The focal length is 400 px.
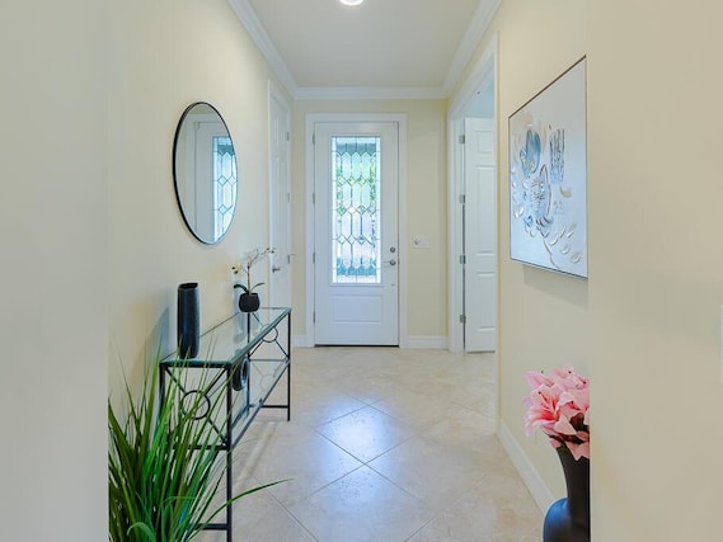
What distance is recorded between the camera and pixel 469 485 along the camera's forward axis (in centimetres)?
192

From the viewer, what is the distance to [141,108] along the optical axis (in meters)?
1.43

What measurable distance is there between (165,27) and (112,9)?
0.36m

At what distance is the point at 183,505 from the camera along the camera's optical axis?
1.07 meters

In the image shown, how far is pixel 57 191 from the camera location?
0.61 metres

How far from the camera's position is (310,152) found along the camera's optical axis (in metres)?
4.11

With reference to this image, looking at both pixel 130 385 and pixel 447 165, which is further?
pixel 447 165

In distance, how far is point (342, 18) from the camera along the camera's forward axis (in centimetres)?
267

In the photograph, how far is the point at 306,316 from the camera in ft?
13.8

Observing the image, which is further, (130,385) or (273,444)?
(273,444)

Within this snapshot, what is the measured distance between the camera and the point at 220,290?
221 centimetres

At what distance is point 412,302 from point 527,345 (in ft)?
7.45

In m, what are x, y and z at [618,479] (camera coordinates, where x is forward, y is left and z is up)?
(0.88, -0.55, -0.45)

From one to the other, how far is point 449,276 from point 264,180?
81.6 inches

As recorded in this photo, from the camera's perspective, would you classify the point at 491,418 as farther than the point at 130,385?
Yes

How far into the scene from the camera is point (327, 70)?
3.58 meters

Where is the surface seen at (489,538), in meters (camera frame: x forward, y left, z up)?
(1.58, -0.50, -1.05)

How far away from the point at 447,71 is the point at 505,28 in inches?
55.6

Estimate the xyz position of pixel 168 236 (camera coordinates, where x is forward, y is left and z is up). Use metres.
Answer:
(1.63, 0.79, 0.14)

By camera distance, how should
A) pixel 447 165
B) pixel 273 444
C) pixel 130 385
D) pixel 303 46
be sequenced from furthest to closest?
1. pixel 447 165
2. pixel 303 46
3. pixel 273 444
4. pixel 130 385

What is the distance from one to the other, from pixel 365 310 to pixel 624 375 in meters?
3.44

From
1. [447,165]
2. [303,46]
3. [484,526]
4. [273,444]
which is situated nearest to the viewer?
[484,526]

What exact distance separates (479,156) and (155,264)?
130 inches
